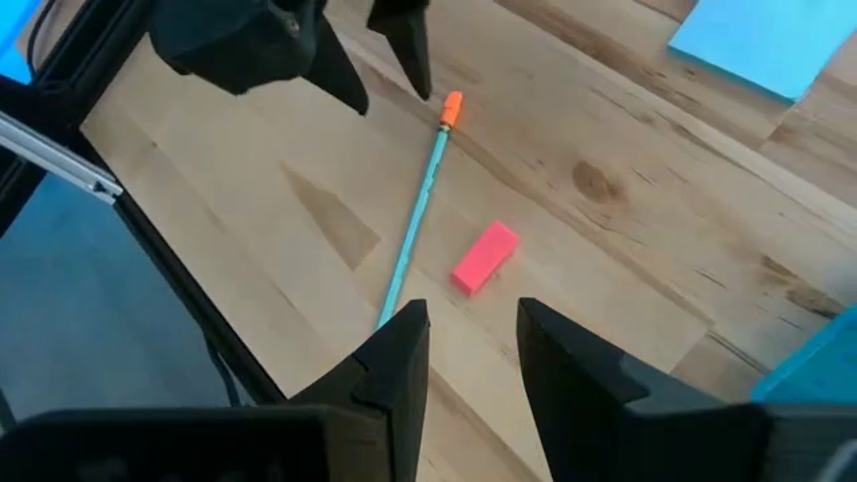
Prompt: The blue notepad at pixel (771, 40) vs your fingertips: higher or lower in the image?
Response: higher

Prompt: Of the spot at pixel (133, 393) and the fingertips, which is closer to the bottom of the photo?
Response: the spot at pixel (133, 393)

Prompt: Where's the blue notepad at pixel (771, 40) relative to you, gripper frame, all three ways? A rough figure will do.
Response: right: 0.18 metres, up: 0.08 metres, forward: 0.17 metres

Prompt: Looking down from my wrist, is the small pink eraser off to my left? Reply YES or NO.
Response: NO

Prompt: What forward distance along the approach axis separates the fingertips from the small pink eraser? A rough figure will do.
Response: 0.16 metres

